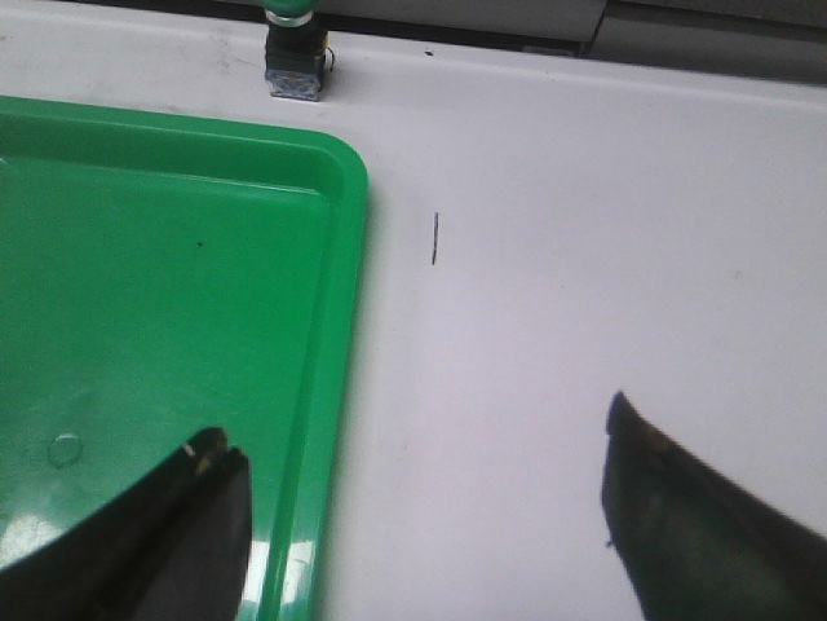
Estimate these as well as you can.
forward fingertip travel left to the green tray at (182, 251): 25.1 centimeters
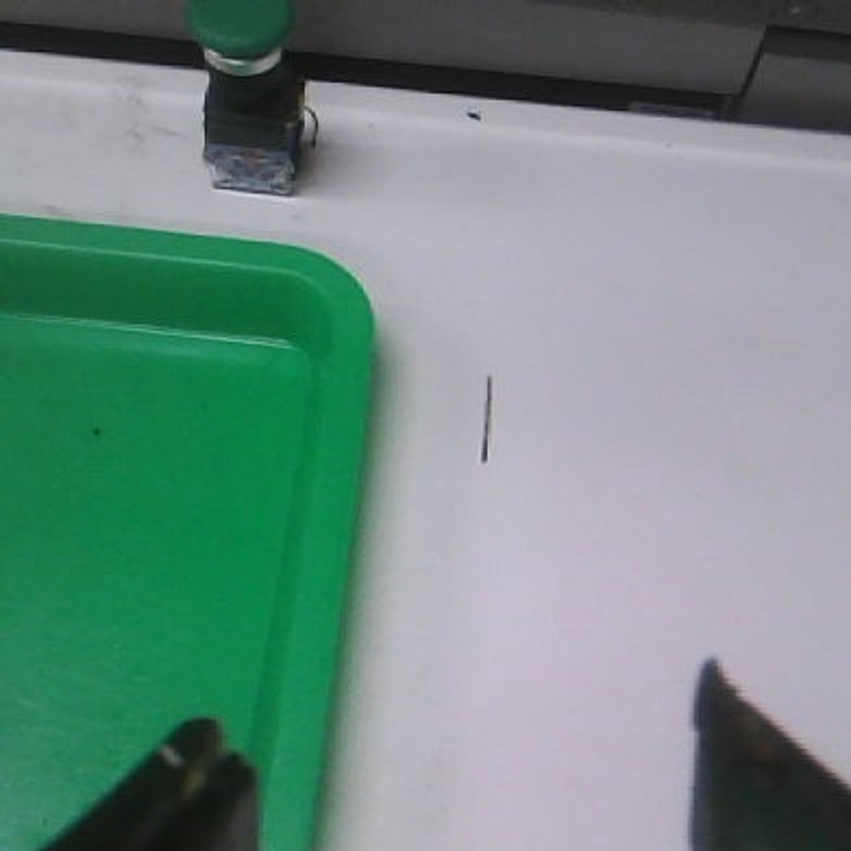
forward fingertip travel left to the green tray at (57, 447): 25.2 centimeters
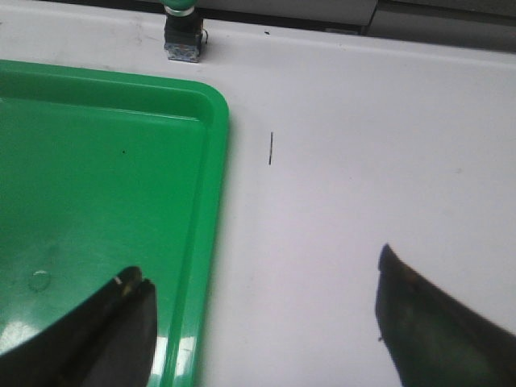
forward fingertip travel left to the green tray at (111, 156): 25.0 centimeters
